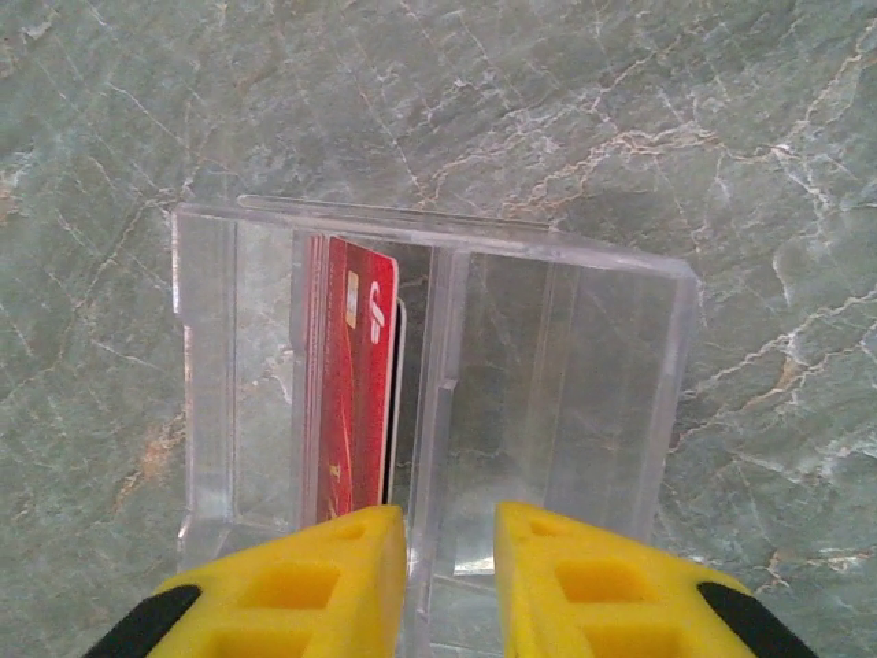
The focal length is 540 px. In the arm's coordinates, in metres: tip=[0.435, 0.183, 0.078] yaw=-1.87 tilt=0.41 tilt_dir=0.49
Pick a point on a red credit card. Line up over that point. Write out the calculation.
Red credit card: pixel (363, 274)
Where the gripper would land: (507, 418)
Offset right in the picture ≈ -0.029 m
Offset up in the picture ≈ 0.041 m
Picture right, in the arm's axes = (cos(yaw), sin(yaw)) = (cos(-1.87), sin(-1.87)) = (-0.295, -0.956)
Picture up, in the arm's axes = (-sin(yaw), cos(yaw)) = (0.956, -0.295)
Move = offset right × picture right + offset up × picture up = -0.029 × (-0.295, -0.956) + 0.041 × (0.956, -0.295) = (0.048, 0.016) m
Goal = tip + move = (0.435, 0.183) + (0.048, 0.016) = (0.483, 0.199) m
Distance to move = √(0.048² + 0.016²) = 0.051 m
Lined up to begin with (within 0.02 m)? 0.051 ≥ 0.02, so no
